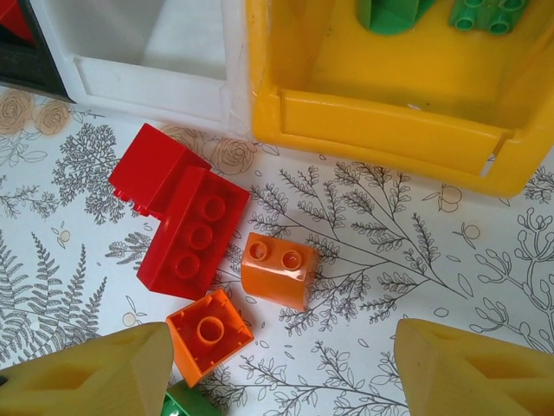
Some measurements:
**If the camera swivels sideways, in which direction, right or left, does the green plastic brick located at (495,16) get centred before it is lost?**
right

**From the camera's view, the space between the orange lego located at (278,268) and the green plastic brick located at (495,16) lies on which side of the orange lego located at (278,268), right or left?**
right

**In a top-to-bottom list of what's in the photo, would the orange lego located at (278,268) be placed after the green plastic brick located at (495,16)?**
yes

